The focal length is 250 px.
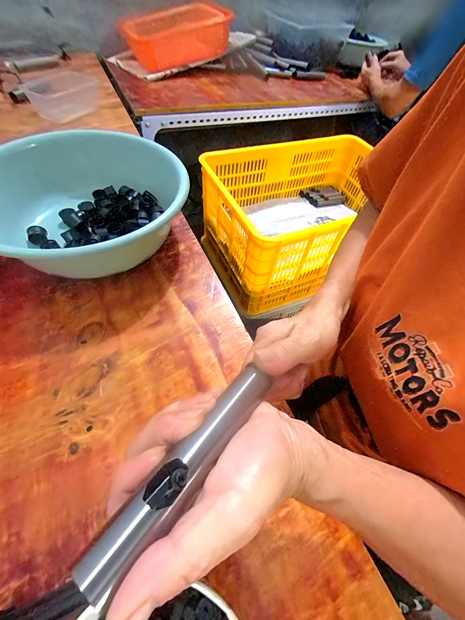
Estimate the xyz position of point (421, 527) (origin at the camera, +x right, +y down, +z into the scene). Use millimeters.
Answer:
(112, 128, 147)

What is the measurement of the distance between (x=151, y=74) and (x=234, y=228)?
26.65 inches

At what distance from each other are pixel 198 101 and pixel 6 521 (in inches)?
43.95

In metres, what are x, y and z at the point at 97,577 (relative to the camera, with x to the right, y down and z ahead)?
(-0.053, 0.105, 0.098)

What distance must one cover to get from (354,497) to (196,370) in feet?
0.67

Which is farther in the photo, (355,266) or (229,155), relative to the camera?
(229,155)

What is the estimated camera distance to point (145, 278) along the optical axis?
0.38 metres

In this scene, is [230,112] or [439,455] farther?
[230,112]

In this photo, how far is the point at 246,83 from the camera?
0.91 m

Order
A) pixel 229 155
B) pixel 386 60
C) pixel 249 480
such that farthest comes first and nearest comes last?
pixel 386 60 > pixel 229 155 > pixel 249 480

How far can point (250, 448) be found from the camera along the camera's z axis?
0.14m

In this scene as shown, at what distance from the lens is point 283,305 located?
32.55 inches

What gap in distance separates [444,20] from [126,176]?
3.533 ft

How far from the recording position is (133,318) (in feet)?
1.14

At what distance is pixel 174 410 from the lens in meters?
0.16

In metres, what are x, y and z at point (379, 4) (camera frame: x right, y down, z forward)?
(0.681, -1.414, 1.156)

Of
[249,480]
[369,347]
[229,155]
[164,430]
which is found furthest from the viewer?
[229,155]

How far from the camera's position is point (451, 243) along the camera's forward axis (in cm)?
18.1

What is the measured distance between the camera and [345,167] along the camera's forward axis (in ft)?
3.18

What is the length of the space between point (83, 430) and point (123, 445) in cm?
4.7

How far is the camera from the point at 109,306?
0.35m

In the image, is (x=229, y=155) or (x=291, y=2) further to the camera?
(x=291, y=2)

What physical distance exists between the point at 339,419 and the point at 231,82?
1.13 metres
